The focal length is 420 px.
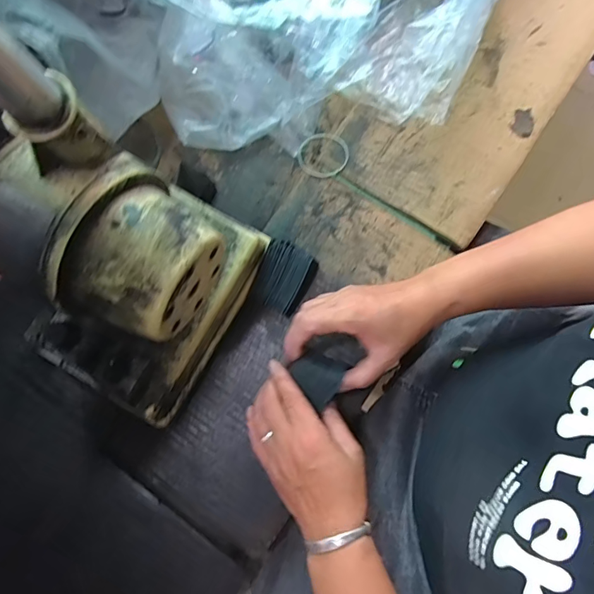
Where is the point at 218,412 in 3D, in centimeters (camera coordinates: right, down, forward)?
(-8.2, 12.1, 44.3)

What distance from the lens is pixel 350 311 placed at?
1.180ft

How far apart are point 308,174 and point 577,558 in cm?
40.6

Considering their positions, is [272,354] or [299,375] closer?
[299,375]

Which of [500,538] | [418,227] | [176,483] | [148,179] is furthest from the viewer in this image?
[418,227]

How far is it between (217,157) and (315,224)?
13.8 cm

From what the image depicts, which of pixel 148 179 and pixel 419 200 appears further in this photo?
pixel 419 200

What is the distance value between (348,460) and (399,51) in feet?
1.400

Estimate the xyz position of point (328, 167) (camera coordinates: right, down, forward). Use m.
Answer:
(0.037, -0.149, 0.487)

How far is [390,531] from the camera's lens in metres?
0.409

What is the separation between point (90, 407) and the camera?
44.9 centimetres

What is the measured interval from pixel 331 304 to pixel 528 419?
171 mm

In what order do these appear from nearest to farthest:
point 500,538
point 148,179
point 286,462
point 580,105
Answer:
point 500,538 < point 148,179 < point 286,462 < point 580,105

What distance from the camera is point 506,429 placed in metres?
0.291

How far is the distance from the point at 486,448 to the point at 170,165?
0.430 meters

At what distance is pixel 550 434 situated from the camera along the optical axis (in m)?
0.257

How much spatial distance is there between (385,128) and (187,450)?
0.416 m

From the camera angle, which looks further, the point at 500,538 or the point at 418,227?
the point at 418,227

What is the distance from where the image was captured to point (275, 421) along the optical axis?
363mm

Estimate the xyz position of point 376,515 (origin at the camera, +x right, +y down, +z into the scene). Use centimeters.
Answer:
(7.8, 21.4, 41.4)

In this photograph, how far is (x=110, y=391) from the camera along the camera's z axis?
1.261 ft

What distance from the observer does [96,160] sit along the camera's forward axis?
27.6 centimetres

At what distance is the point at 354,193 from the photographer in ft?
1.578
